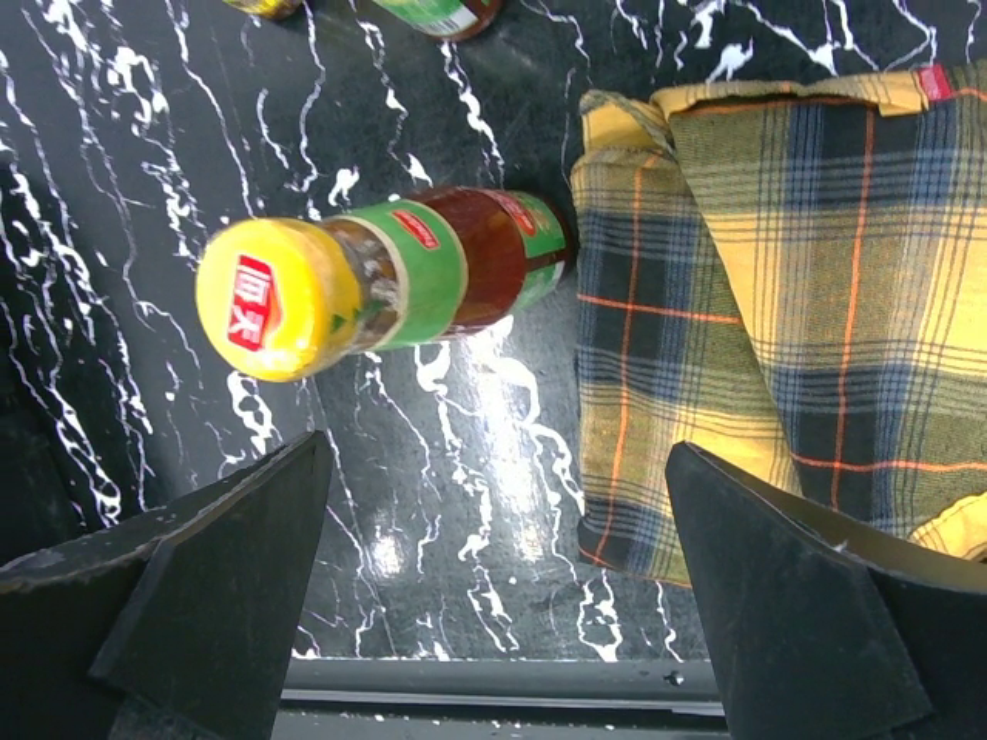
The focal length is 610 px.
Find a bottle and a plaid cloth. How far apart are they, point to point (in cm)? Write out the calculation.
Bottle: pixel (429, 265), depth ≈ 15.4 cm
Plaid cloth: pixel (782, 258), depth ≈ 21.5 cm
Offset across the image ≈ 12.0 cm
Depth offset = 21.5 - 15.4 = 6.1 cm
Total distance = √(offset across the image² + depth offset²) = √(12.0² + 6.1²) = 13.5 cm
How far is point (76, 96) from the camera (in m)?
0.353
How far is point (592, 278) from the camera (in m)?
0.264
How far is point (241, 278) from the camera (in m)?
0.119
